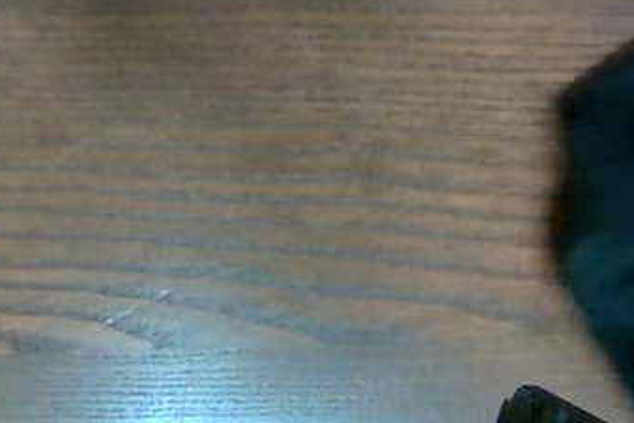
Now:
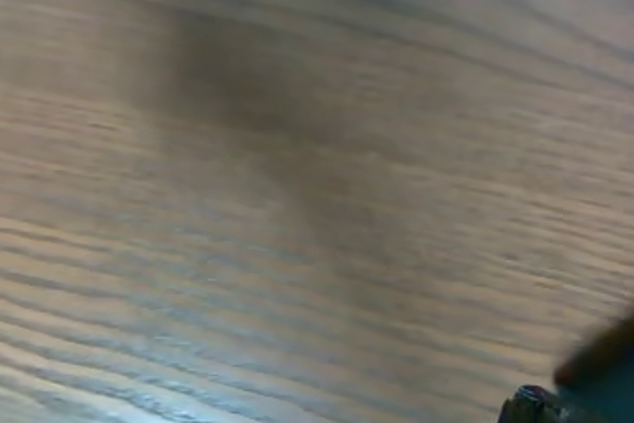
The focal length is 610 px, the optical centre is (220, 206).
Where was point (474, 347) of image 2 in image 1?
[262, 190]
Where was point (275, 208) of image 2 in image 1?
[25, 95]
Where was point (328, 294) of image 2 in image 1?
[100, 172]
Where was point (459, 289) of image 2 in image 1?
[235, 134]
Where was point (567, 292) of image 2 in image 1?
[347, 111]
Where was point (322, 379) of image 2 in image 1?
[114, 259]
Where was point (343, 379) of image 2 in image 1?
[135, 254]
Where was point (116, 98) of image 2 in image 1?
out of view
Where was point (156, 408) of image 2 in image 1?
out of view
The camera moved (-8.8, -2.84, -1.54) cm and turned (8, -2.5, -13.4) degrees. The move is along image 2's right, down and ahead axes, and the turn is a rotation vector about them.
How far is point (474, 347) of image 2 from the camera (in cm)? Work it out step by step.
In image 1: (262, 190)
Lens distortion: small
With the camera's turn undone = (262, 190) rotated by (-8, 2.5, 13.4) degrees = (282, 288)
Parallax in x = 282 - 474 = -192 px
Pixels from centre = 282 - 220 = 62 px
Depth = (focal length * move right - pixels from centre * move ahead) / parallax = (610 * (-8.8) - 62 * (-1.54)) / (-192) = (-5368 - (-95.48)) / (-192) = -5272.52 / (-192) = 27.5 cm
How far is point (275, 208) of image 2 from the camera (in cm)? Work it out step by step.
In image 1: (25, 95)
Lens distortion: small
With the camera's turn undone = (25, 95) rotated by (-8, 2.5, 13.4) degrees = (77, 144)
Parallax in x = 77 - 275 = -198 px
Pixels from centre = 77 - 220 = -143 px
Depth = (focal length * move right - pixels from centre * move ahead) / parallax = (610 * (-8.8) - (-143) * (-1.54)) / (-198) = (-5368 - 220.22) / (-198) = -5588.22 / (-198) = 28.2 cm
